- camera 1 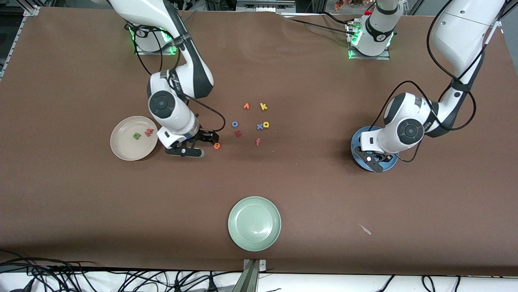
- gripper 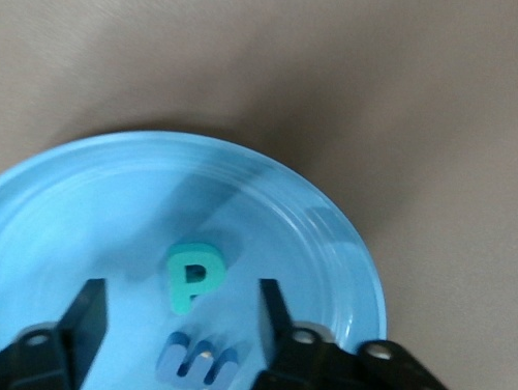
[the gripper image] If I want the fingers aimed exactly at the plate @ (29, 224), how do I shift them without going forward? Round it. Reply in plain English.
0.06 m left and 0.03 m up to line up with the plate @ (29, 224).
